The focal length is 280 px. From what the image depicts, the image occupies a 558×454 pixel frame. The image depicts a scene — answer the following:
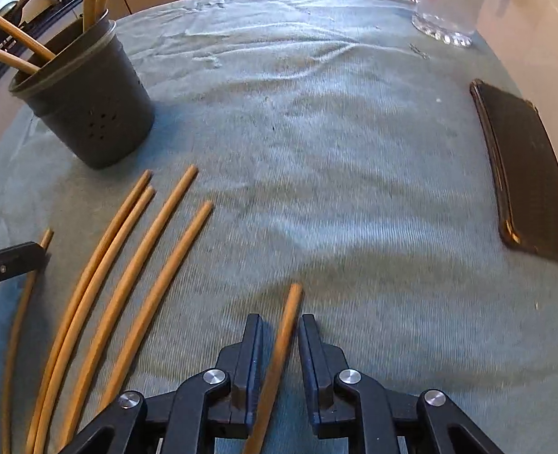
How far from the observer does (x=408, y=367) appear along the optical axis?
0.357 feet

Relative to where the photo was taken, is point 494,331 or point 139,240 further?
point 139,240

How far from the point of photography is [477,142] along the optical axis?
0.160m

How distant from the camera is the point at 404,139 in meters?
0.163

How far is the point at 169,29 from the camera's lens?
0.913 feet

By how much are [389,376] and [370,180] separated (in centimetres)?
10.5

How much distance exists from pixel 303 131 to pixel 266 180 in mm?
44

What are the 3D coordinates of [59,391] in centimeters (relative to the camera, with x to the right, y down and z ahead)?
(-14.3, 10.1, 11.3)

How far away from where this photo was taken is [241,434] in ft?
0.195

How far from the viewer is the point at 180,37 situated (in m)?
0.258

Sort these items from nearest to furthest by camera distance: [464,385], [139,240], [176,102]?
[464,385] → [139,240] → [176,102]

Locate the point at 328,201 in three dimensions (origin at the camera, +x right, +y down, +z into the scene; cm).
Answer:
(2.7, -1.4, 14.9)

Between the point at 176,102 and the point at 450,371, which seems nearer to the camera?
the point at 450,371

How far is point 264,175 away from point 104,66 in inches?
4.89

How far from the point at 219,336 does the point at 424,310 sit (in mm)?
101

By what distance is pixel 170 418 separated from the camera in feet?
0.176

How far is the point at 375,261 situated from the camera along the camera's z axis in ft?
0.433
